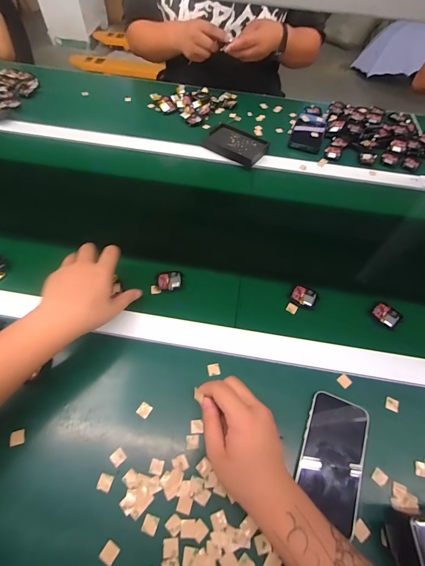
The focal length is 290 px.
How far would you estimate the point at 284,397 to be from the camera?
0.397 m

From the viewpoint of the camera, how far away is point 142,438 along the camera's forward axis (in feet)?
1.175

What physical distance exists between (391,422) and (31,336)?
0.461 m

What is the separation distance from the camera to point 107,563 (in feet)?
0.979

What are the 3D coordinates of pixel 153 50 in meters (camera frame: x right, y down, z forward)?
(-0.166, -0.658, 0.812)

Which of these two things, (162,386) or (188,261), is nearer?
(162,386)

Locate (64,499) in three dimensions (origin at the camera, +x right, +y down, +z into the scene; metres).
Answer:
(-0.166, 0.242, 0.321)

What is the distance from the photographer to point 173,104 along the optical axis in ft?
2.471

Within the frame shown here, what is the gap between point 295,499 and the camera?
282 mm

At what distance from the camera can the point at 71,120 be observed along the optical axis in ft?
2.517

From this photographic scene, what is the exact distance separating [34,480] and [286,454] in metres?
0.299

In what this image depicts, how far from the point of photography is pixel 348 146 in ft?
2.307

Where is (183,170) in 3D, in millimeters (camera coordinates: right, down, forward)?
(-65, -253, 643)

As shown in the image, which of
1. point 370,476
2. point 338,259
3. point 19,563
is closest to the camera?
point 19,563

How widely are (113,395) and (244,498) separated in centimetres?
20.1

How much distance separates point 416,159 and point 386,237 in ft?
0.700

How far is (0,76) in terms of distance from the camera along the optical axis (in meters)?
0.783

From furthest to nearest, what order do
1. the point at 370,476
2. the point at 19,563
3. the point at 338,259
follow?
the point at 338,259
the point at 370,476
the point at 19,563

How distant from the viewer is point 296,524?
26.7 centimetres

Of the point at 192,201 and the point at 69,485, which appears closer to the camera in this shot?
the point at 69,485

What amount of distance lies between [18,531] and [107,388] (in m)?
0.158

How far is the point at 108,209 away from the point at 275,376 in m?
0.829

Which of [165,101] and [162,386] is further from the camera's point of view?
[165,101]
